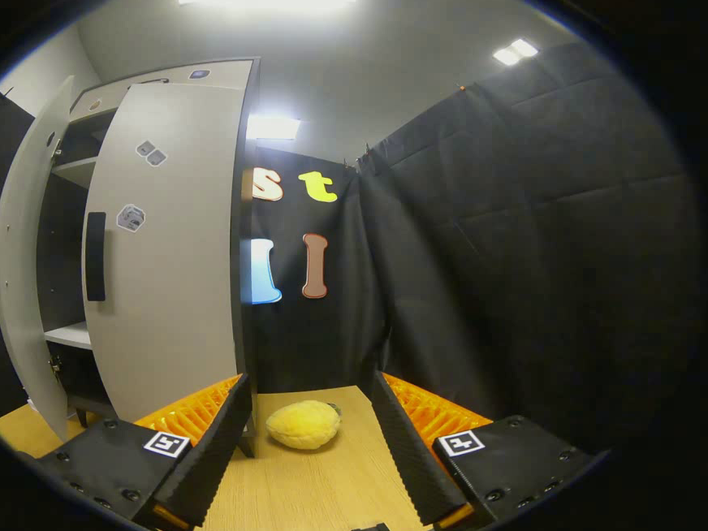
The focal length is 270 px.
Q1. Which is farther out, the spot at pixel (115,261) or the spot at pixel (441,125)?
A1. The spot at pixel (441,125).

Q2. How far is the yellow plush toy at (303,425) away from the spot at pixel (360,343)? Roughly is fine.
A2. 66 cm.

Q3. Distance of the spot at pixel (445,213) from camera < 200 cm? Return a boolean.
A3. True

